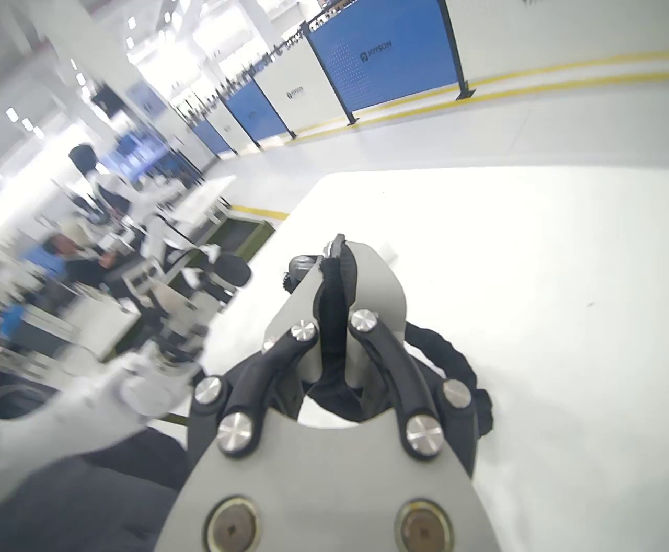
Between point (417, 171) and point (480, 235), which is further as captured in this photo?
point (417, 171)

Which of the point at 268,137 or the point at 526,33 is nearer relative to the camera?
the point at 526,33

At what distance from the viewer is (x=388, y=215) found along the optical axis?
0.502 m

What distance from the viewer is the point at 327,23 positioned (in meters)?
2.321

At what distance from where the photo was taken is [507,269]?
0.318 m

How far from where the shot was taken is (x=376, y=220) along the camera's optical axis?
509mm

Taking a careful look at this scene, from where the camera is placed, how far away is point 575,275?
0.894ft

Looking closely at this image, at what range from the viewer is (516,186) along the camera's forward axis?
0.384 meters

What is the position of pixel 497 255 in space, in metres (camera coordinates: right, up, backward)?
(0.228, 0.015, -0.337)

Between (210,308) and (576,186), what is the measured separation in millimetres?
543

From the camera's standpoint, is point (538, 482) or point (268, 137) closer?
point (538, 482)

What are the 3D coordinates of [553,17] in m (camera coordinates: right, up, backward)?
(1.488, 1.667, -1.446)

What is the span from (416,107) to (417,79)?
0.846 feet

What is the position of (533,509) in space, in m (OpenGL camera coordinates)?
(0.169, -0.202, -0.185)

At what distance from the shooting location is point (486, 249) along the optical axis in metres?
0.351

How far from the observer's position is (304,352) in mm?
81

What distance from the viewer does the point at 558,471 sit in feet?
0.628

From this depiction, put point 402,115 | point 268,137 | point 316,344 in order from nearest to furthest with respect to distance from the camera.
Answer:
point 316,344, point 402,115, point 268,137

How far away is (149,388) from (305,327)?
0.384 metres

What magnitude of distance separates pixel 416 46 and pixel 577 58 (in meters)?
1.221

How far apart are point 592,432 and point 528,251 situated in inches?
8.13

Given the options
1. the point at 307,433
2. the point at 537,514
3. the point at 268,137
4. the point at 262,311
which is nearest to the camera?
the point at 307,433

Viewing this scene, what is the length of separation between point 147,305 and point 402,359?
1.196ft
